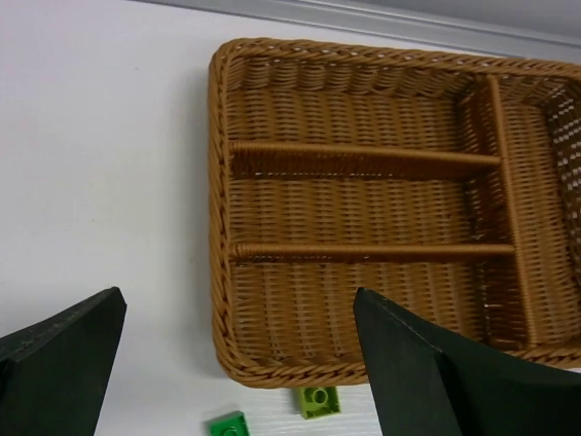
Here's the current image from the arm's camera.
What horizontal direction, left or right, takes the green lego at (229, 434) to the brown wicker tray at (410, 175) in this picture? -> Right
In this photo, which way must the brown wicker tray at (410, 175) travel vertically to reach the green lego at (229, 434): up or down? -> Down
